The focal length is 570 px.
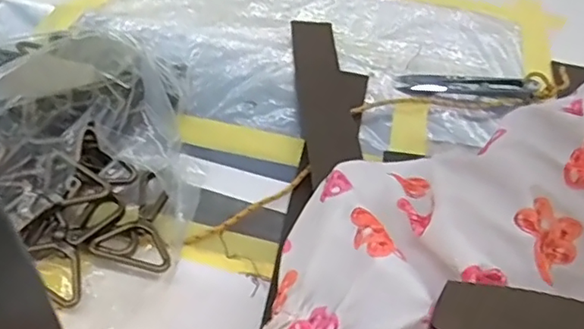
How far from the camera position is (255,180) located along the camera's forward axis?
357 millimetres

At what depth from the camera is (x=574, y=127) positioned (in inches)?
10.62

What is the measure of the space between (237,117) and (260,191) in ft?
0.226

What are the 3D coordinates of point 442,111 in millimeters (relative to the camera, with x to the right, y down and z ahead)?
(109, -38, 413)

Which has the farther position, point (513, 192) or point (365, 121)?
point (365, 121)

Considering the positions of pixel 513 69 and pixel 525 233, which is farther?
pixel 513 69

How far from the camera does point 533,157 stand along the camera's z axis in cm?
26.6

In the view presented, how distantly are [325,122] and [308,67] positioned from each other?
0.066 m

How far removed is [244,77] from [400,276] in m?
0.248

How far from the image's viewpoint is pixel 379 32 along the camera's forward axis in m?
0.481

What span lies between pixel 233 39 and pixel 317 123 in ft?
0.405

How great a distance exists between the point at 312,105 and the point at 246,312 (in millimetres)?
159

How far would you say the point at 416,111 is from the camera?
409mm

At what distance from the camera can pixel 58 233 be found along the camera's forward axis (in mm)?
306

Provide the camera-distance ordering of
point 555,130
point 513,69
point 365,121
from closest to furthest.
point 555,130 < point 365,121 < point 513,69

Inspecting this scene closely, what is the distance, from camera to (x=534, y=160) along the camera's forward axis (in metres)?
0.265

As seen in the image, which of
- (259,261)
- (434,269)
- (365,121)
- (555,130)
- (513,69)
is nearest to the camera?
(434,269)

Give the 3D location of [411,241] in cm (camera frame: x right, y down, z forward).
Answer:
(5.2, 3.3, 24.8)

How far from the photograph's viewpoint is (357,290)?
0.703 ft

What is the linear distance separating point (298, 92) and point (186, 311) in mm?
182

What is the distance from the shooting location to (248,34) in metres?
0.466

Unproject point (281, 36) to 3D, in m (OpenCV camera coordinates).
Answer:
(-0.008, -0.103, 0.458)

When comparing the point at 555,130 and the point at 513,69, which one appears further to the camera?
the point at 513,69
